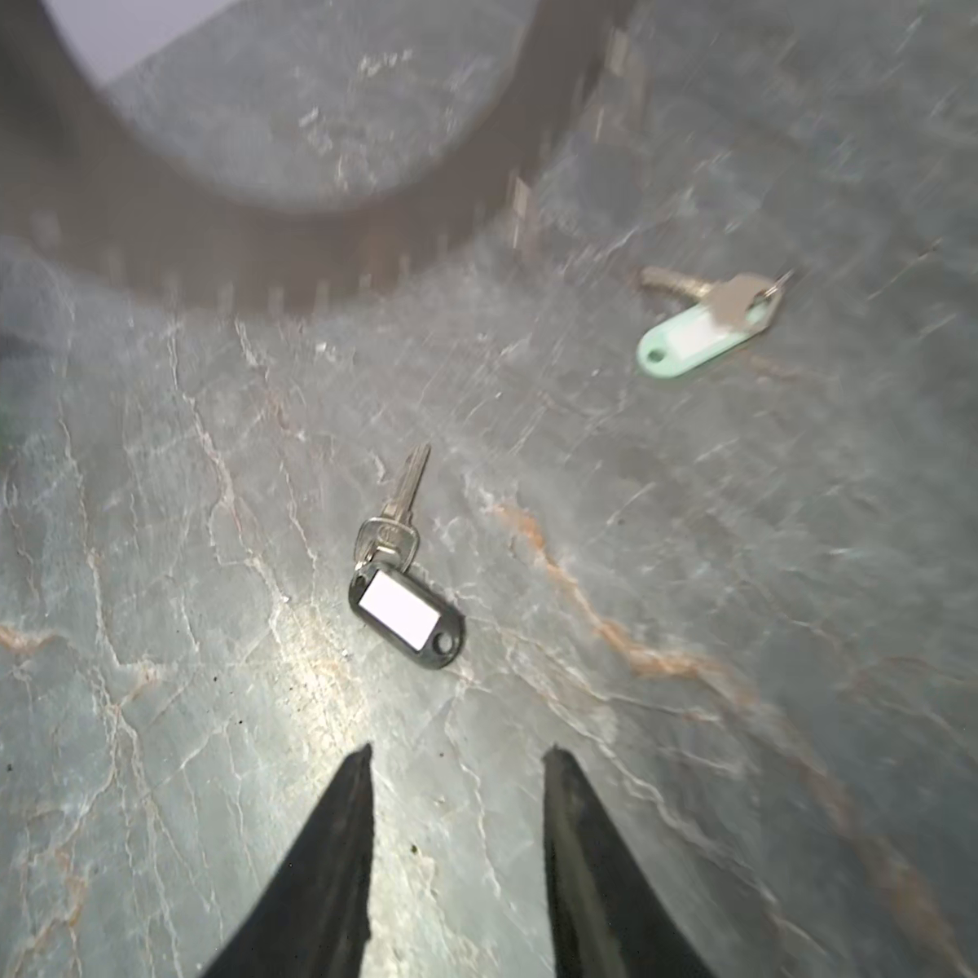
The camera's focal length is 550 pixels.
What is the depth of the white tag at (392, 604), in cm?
20.4
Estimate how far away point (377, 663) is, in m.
0.20
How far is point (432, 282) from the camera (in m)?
0.26
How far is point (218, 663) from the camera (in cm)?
21.8
